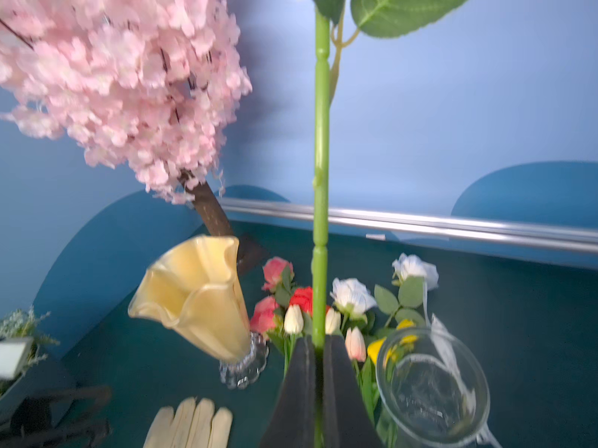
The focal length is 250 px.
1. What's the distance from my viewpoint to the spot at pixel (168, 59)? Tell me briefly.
About 14.5 inches.
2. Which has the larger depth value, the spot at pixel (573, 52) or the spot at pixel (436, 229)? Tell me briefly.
The spot at pixel (436, 229), I'd say.
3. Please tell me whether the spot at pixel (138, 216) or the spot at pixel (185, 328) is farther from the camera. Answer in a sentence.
The spot at pixel (138, 216) is further away.
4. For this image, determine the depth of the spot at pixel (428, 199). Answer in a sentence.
It's about 20.7 inches away.
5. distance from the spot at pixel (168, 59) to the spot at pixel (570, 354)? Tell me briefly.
Around 28.4 inches.
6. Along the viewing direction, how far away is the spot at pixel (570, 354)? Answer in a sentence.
The camera is 14.4 inches from the spot at pixel (570, 354).
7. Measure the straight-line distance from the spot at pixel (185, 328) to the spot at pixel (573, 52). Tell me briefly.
About 24.1 inches.
